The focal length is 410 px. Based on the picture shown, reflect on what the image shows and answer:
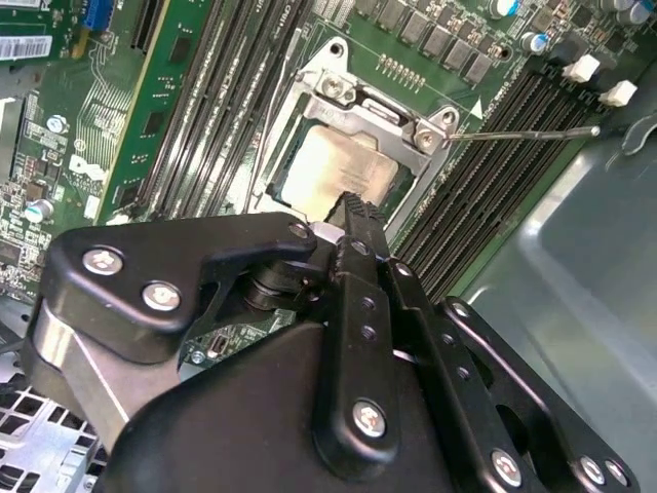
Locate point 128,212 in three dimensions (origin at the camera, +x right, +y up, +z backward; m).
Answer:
(-0.087, 0.014, -0.179)

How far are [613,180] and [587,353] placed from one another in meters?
0.08

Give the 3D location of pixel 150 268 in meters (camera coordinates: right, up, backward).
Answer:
(-0.032, -0.004, -0.073)

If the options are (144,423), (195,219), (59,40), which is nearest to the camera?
(144,423)

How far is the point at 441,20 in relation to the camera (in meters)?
0.16

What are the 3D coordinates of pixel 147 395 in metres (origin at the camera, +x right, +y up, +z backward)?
(-0.028, -0.024, -0.063)

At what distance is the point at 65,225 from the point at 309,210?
0.12 meters

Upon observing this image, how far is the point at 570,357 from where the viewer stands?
0.15 meters

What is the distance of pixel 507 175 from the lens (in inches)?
7.36

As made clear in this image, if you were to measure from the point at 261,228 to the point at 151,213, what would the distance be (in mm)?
108

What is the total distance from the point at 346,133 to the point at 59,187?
137 millimetres

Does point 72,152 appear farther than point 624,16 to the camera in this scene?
Yes

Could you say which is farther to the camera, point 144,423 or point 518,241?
point 518,241

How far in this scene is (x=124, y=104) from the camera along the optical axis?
0.565ft

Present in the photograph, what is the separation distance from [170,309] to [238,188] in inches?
5.04

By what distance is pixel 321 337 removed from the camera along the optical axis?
84mm

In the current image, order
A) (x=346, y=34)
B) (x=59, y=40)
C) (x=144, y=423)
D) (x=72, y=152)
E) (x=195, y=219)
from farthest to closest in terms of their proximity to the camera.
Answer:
1. (x=72, y=152)
2. (x=346, y=34)
3. (x=59, y=40)
4. (x=195, y=219)
5. (x=144, y=423)

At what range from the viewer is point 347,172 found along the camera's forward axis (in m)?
0.18

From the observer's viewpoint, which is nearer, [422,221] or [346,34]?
[346,34]

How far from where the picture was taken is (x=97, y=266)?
0.221ft

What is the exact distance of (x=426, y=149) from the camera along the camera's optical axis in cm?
17.8

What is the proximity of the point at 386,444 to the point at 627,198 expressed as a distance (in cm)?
15.5

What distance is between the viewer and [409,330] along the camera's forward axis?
100 mm
